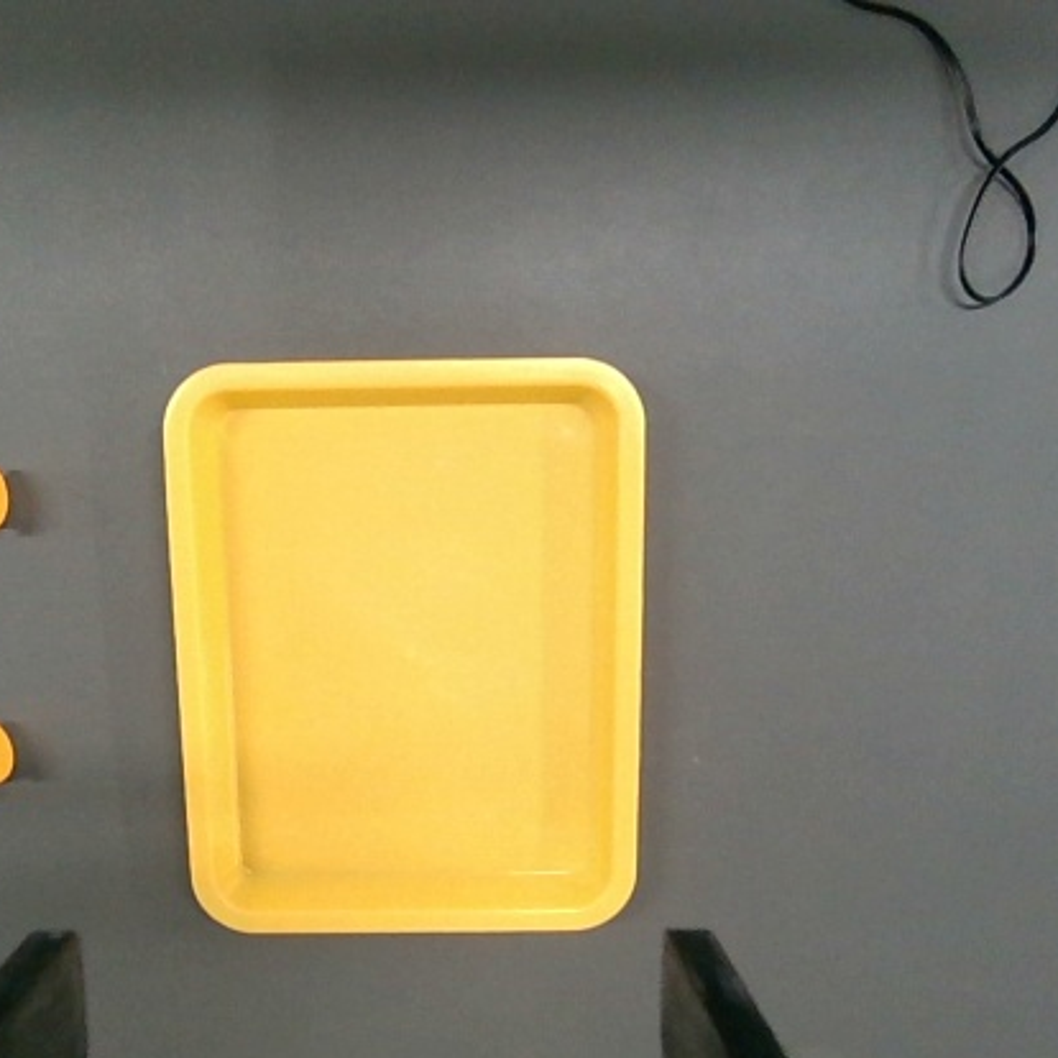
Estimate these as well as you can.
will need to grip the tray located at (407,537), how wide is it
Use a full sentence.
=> From the image, the width of the tray located at (407,537) is estimated at 0.263 meters.
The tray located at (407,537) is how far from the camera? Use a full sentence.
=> From the viewpoint of this photo, the tray located at (407,537) is 0.580 meters away.
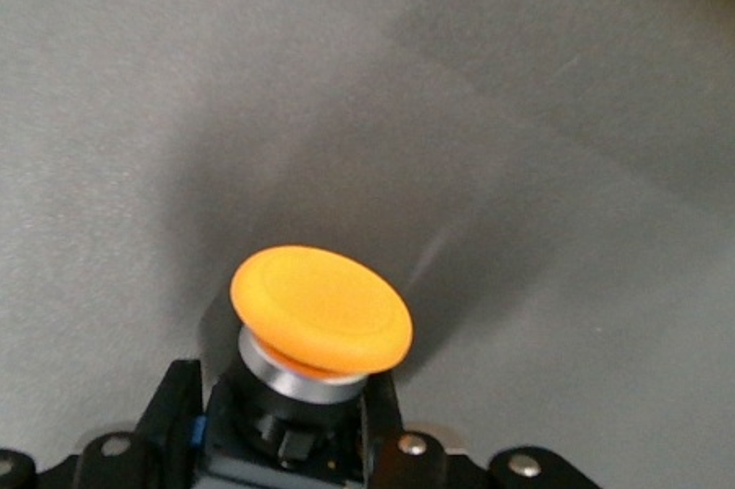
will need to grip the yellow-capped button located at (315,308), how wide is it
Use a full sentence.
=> From the image, the width of the yellow-capped button located at (315,308) is estimated at 0.039 meters.
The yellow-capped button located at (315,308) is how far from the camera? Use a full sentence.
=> From the viewpoint of this photo, the yellow-capped button located at (315,308) is 0.129 meters away.
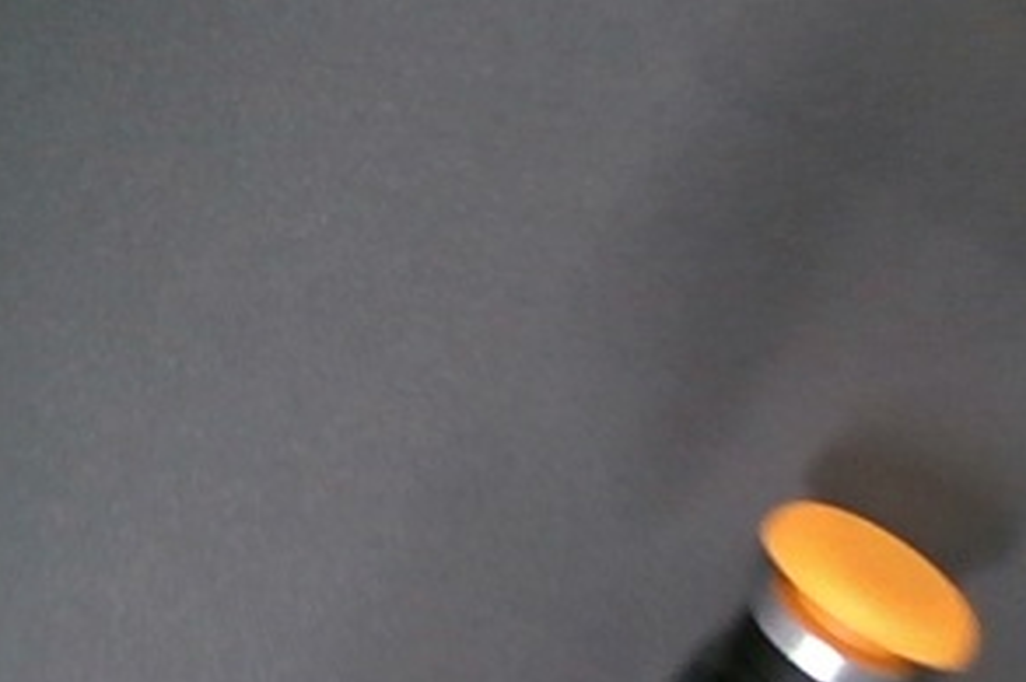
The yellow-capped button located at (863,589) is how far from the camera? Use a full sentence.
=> From the viewpoint of this photo, the yellow-capped button located at (863,589) is 0.209 meters away.
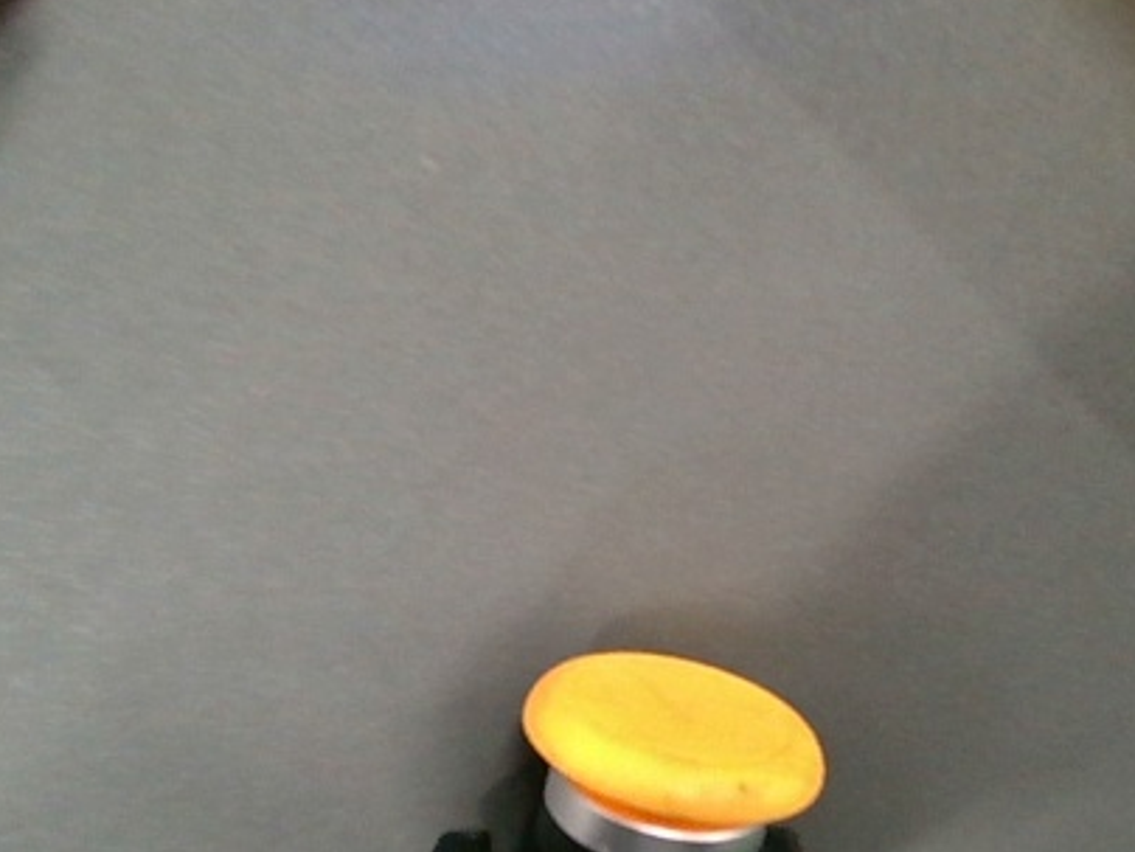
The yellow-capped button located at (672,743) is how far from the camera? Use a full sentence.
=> From the viewpoint of this photo, the yellow-capped button located at (672,743) is 0.136 meters away.
